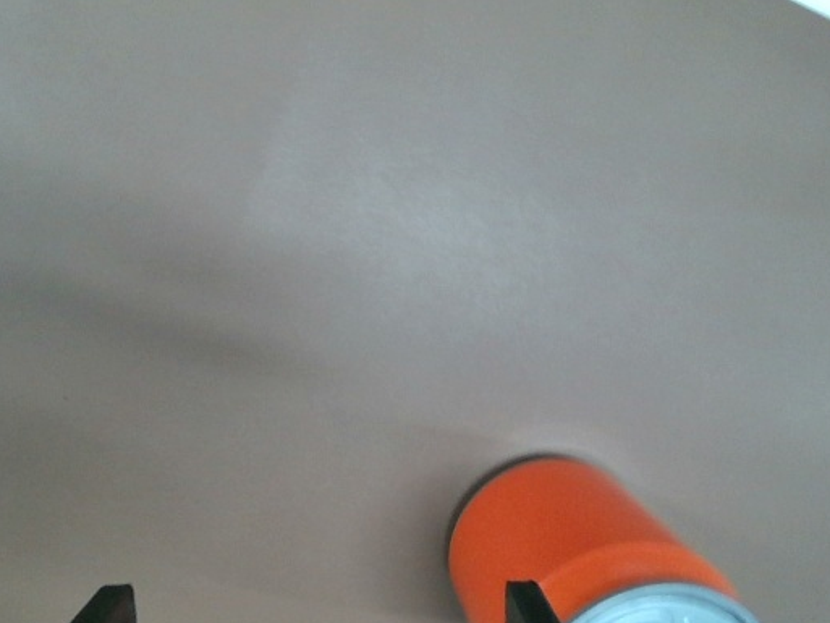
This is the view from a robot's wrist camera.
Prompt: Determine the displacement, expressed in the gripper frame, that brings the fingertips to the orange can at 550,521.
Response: 15.3 cm right, 9.2 cm down, 29.0 cm forward

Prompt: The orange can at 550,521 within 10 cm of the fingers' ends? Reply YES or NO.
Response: NO

